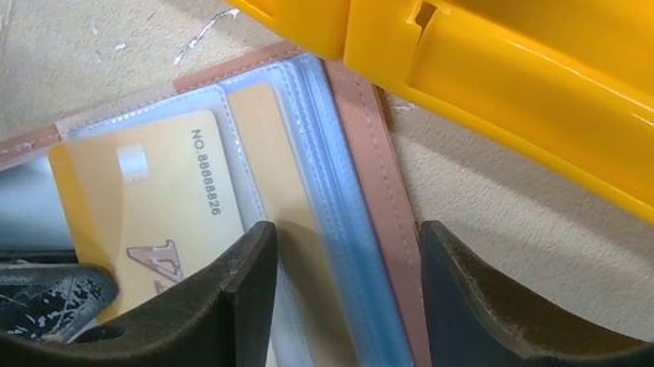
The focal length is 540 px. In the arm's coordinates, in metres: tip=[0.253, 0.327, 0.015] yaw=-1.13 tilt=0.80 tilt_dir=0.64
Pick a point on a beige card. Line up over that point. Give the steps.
Beige card: at (145, 187)
Where the gripper would land: (351, 230)
Error right in the image ≈ -0.060 m
Error up in the image ≈ 0.012 m
Image right, in the arm's axes = (cos(yaw), sin(yaw)) = (cos(-1.13), sin(-1.13)) = (0.427, -0.904)
Image up, in the arm's axes = (-sin(yaw), cos(yaw)) = (0.904, 0.427)
Move = error right * image right + error up * image up = -0.060 * (0.427, -0.904) + 0.012 * (0.904, 0.427) = (-0.015, 0.059) m
New position = tip + move = (0.253, 0.327) + (-0.015, 0.059) = (0.238, 0.386) m
Length of the move = sqrt((-0.015)^2 + 0.059^2) = 0.061 m
Lined up already (within 0.02 m)? 0.061 >= 0.02, so no
